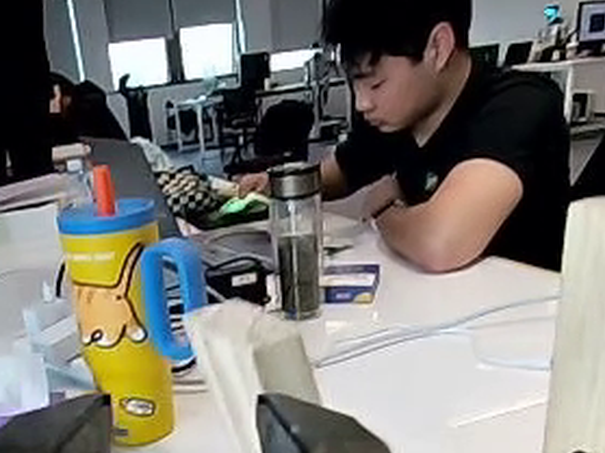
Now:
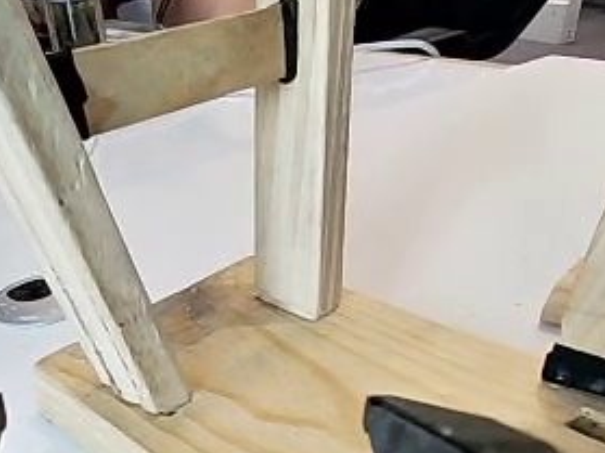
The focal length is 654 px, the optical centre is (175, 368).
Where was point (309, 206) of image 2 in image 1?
out of view
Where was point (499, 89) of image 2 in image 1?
out of view
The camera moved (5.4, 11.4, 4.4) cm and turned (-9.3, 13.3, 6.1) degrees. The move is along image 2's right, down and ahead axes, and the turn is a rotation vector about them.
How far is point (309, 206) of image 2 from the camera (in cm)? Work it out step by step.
Match in image 1: out of view, so can't triangulate
Estimated depth ≈ 26.3 cm
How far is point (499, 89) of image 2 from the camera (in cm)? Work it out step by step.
Match in image 1: out of view, so can't triangulate
Estimated depth ≈ 62.0 cm
